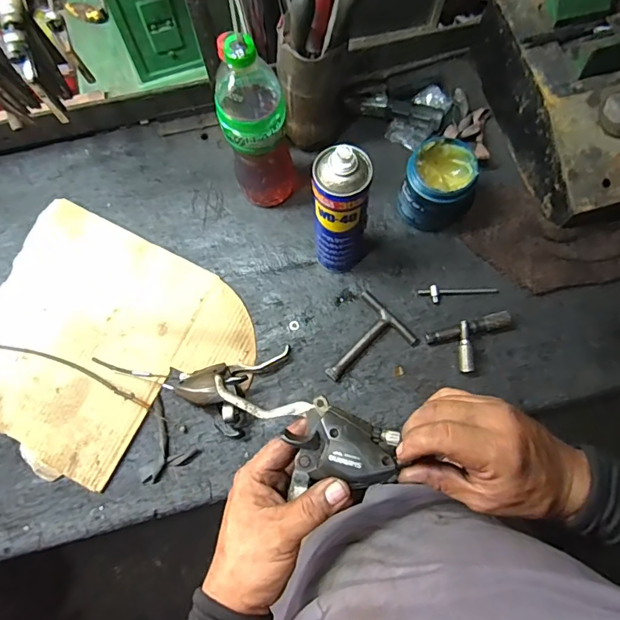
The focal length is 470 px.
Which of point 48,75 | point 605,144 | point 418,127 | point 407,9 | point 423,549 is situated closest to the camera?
point 423,549

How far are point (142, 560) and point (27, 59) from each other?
137.4 centimetres

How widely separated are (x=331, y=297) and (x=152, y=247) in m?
0.274

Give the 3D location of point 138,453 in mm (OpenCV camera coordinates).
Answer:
(-231, 194, 628)

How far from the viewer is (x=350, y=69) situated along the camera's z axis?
763 mm

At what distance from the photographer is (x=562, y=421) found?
65.82 inches

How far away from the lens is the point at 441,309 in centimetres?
66.5

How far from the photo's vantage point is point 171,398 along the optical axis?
0.639m

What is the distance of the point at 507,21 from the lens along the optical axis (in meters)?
0.665

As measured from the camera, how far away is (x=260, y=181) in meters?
0.640

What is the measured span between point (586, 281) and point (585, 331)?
0.234ft

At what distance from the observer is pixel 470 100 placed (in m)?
0.781

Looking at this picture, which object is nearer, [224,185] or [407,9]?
[224,185]

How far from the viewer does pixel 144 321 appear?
660 millimetres

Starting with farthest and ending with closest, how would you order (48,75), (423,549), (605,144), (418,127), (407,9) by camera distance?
(407,9)
(418,127)
(605,144)
(48,75)
(423,549)

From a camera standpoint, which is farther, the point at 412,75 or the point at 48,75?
the point at 412,75

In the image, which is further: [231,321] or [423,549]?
[231,321]

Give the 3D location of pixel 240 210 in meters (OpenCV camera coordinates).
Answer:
(-0.105, -0.150, 0.712)

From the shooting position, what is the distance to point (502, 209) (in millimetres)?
692

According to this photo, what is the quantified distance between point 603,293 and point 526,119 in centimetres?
27.1

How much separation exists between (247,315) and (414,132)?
38.9cm

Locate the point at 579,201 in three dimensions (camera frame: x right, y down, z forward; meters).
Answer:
(0.356, -0.143, 0.623)

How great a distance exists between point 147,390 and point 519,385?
50.5cm
